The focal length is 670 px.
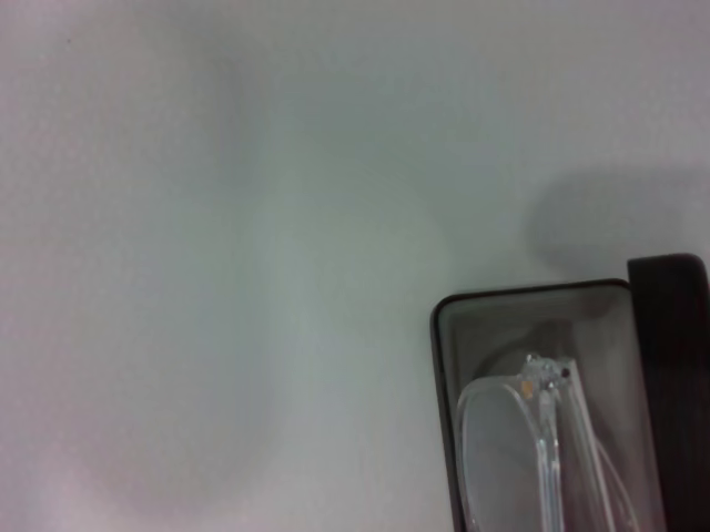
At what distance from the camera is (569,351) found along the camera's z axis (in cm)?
23.1

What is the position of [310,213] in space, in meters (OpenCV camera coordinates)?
(-0.019, -0.020, 0.240)

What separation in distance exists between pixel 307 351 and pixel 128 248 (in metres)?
0.073

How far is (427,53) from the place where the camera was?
247mm

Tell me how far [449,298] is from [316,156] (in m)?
0.070

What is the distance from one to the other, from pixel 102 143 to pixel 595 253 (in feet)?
0.588

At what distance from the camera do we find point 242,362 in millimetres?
235

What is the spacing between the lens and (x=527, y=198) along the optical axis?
24.0 centimetres

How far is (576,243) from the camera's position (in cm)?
23.8

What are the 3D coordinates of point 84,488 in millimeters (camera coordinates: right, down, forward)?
(-94, 74, 229)

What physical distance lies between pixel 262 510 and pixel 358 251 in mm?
95

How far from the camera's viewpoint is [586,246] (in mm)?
238

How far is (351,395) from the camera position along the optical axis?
0.234 meters

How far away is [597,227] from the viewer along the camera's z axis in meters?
0.239

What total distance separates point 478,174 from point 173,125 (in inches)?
4.37

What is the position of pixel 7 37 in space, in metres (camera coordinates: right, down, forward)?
(-0.129, -0.084, 0.246)

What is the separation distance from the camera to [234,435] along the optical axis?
23.2cm

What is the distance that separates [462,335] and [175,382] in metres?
0.101
